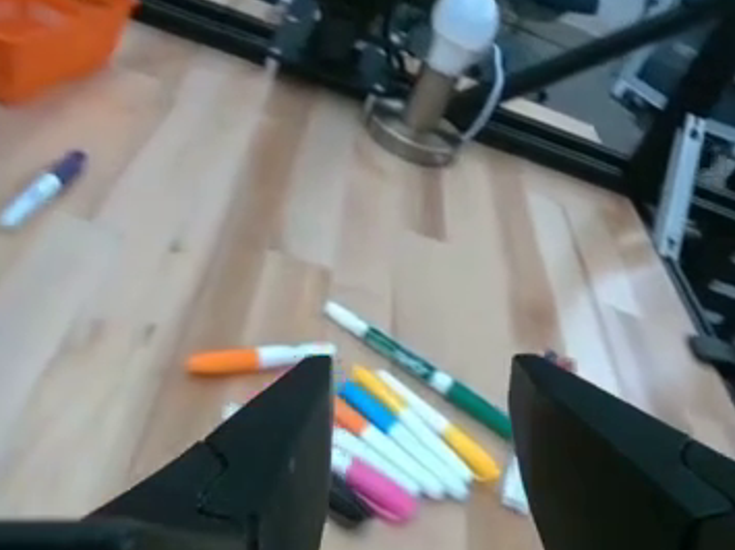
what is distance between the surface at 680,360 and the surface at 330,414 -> Approximately 0.50 metres
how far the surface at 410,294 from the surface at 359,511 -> Approximately 0.19 metres
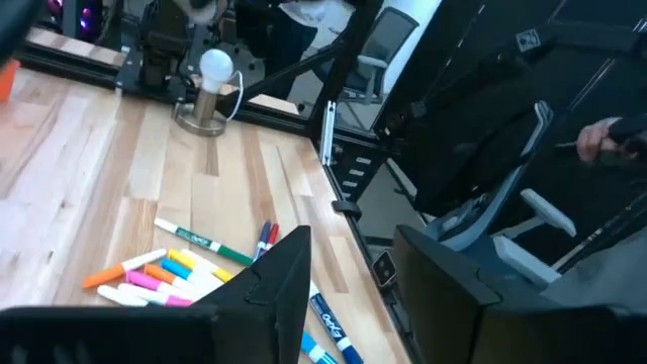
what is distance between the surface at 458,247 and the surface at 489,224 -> Approximately 0.13 metres
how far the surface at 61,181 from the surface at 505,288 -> Approximately 0.51 metres
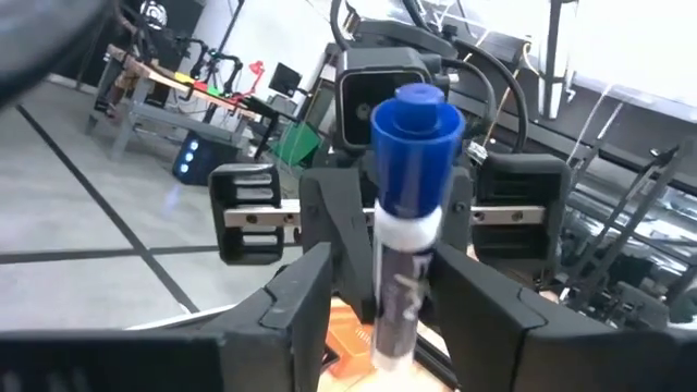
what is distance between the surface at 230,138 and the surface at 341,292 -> Approximately 3.97 metres
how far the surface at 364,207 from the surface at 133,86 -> Approximately 3.77 metres
